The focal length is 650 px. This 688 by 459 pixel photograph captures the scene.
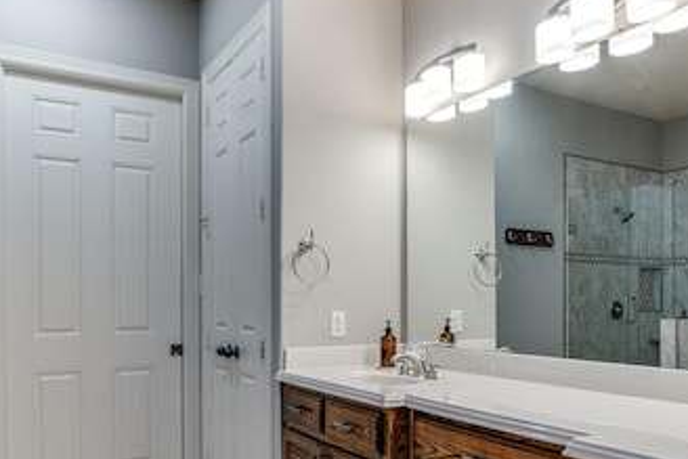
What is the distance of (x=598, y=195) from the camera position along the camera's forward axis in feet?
6.51

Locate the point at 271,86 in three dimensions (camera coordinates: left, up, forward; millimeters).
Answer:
(278, 582, 2845)

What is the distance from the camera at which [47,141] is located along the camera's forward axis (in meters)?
3.56

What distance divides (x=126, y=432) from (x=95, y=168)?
1.38 meters

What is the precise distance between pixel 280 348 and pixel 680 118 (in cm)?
171

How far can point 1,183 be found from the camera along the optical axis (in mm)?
3436

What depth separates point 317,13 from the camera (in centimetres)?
285

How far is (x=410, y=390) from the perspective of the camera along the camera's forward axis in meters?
1.96

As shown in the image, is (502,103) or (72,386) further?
(72,386)

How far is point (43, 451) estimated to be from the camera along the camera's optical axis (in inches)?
135

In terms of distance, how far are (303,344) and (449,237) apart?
2.45 feet

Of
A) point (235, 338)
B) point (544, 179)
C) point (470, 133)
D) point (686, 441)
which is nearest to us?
point (686, 441)

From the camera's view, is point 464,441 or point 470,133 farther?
point 470,133

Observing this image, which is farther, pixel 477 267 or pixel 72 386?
pixel 72 386

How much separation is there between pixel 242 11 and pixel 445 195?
133 cm

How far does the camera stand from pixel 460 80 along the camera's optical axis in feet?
8.45

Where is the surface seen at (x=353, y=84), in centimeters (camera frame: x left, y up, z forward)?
(-6, 62, 292)

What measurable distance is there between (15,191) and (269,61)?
4.89 feet

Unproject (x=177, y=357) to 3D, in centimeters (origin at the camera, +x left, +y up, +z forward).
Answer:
(88, -71, 369)

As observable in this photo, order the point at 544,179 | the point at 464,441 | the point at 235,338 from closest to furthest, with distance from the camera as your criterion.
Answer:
the point at 464,441, the point at 544,179, the point at 235,338

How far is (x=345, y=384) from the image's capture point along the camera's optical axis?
2.15 m

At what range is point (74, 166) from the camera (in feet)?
11.8

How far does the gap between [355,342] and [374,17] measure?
4.73 feet
